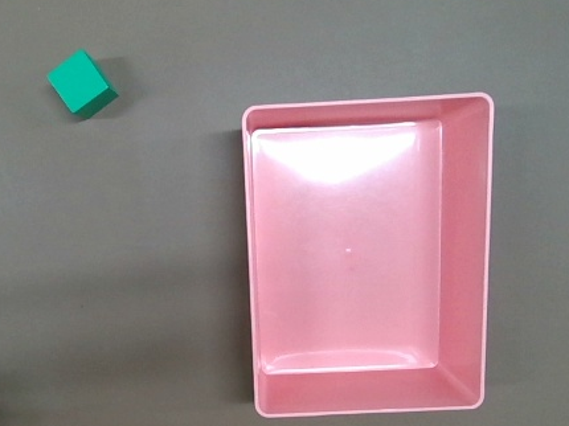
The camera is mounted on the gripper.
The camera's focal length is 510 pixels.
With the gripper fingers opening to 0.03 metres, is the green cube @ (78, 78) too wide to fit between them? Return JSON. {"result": true}
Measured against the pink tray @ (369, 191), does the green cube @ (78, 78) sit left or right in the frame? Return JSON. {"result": "left"}
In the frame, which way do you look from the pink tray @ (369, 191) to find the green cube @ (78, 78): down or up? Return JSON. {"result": "up"}
